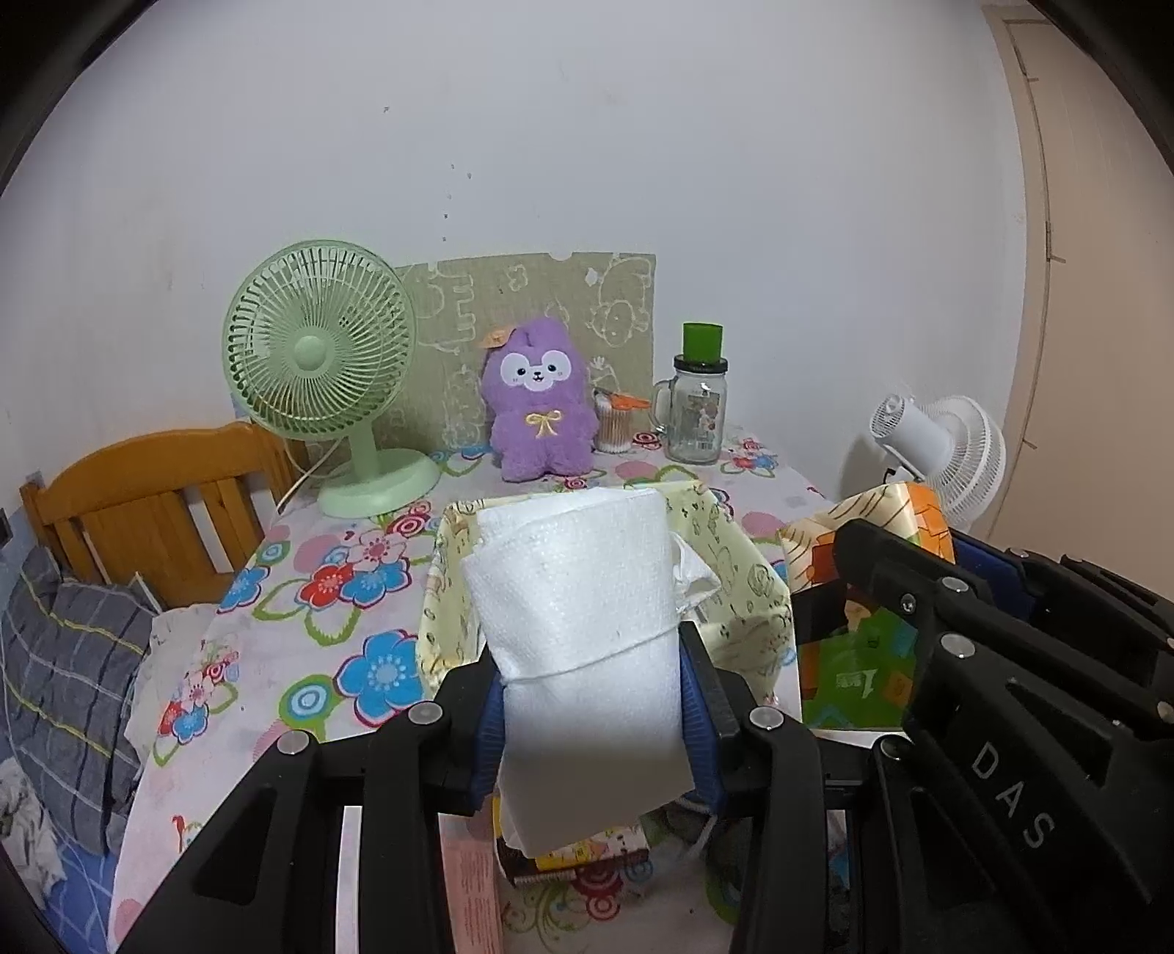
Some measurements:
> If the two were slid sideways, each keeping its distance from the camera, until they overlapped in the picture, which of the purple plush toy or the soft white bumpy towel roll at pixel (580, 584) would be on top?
the soft white bumpy towel roll
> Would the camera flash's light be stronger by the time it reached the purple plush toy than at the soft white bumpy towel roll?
no
